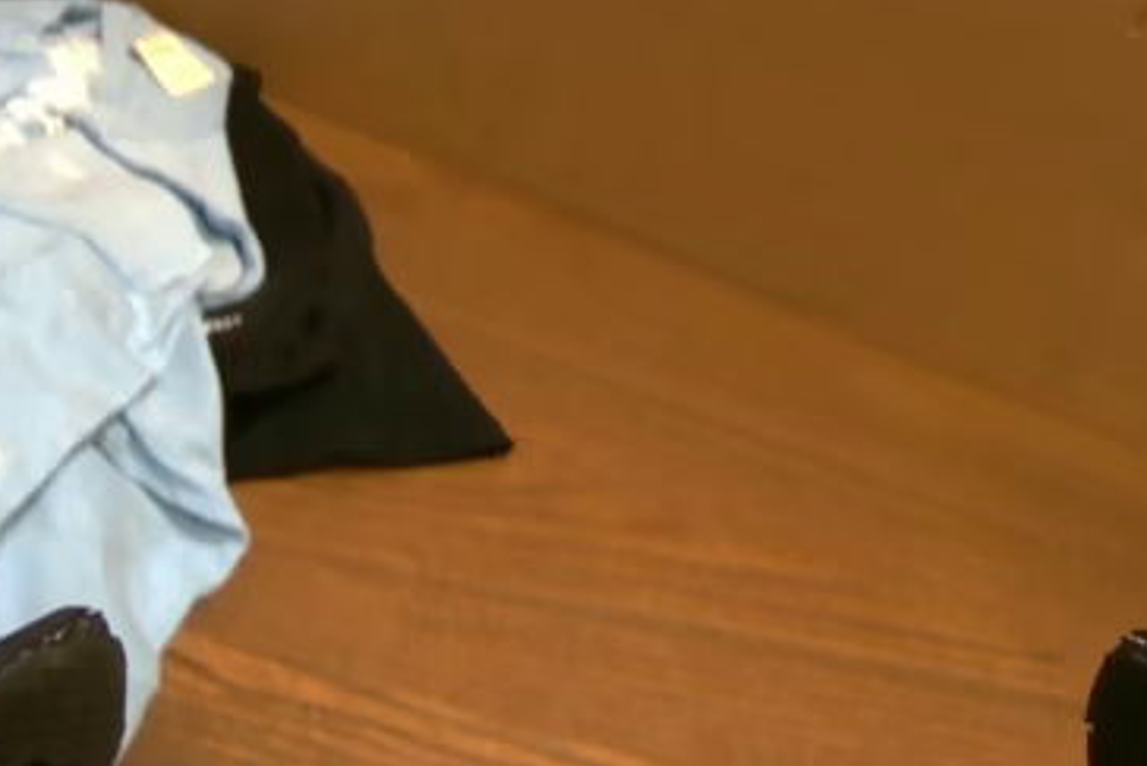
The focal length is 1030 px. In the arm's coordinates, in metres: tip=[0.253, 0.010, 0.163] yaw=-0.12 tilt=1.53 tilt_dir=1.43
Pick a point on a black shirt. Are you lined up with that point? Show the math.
Black shirt: pixel (313, 335)
Where the gripper would land if lowered vertically: below the picture
Gap right in the picture ≈ -0.055 m
Gap up in the picture ≈ 0.270 m
Picture right, in the arm's axes = (cos(yaw), sin(yaw)) = (cos(-0.12), sin(-0.12)) = (0.993, -0.120)
Picture up, in the arm's axes = (-sin(yaw), cos(yaw)) = (0.120, 0.993)
Move = gap right × picture right + gap up × picture up = -0.055 × (0.993, -0.120) + 0.270 × (0.120, 0.993) = (-0.022, 0.275) m
New position = tip + move = (0.253, 0.010) + (-0.022, 0.275) = (0.231, 0.285) m
Length of the move = √((-0.022)² + 0.275²) = 0.276 m
Lined up (within 0.02 m)? 0.276 ≥ 0.02, so no
